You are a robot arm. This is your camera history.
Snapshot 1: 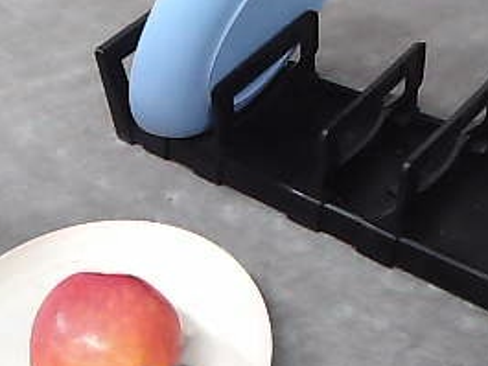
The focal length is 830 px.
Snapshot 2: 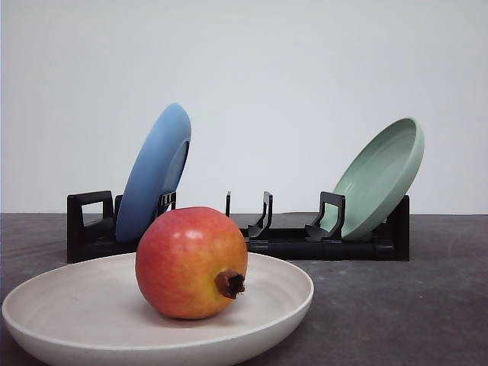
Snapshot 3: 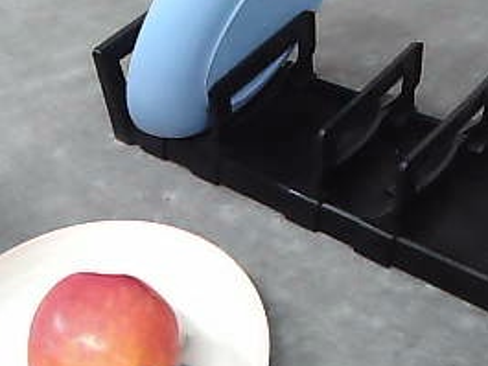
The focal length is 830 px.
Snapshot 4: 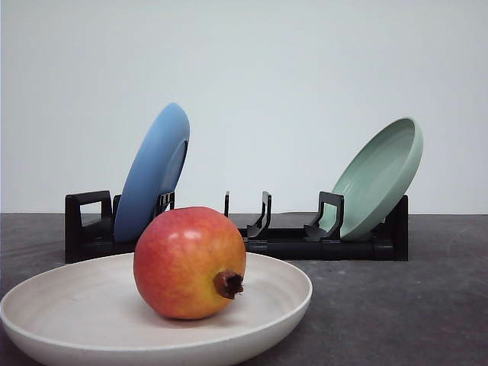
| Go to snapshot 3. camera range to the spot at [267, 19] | 0.53 m. |
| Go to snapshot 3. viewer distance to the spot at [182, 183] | 0.57 m. |
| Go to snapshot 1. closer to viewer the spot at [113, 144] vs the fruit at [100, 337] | The fruit at [100, 337]. |
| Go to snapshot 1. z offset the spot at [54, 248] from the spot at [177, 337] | 0.09 m. |
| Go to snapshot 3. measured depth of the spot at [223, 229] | 0.53 m. |
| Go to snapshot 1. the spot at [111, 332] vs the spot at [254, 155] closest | The spot at [111, 332]. |
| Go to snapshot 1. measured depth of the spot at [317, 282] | 0.49 m. |
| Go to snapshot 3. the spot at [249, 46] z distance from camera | 0.53 m. |
